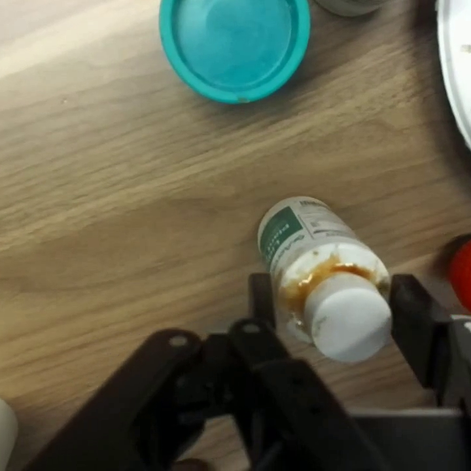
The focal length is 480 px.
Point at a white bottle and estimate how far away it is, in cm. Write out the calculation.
Position in the image: (330, 275)
Edge pixels: (290, 314), (361, 242)
Apparent size = √((361 - 290)² + (314 - 242)²) = 101 px
Real size ≈ 3.5 cm
Depth = focal length · real size / apparent size = 480 · 3.5 / 101 = 16.6 cm
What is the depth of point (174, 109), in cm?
21.9
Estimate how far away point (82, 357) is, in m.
0.253
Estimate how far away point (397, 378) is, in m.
0.272
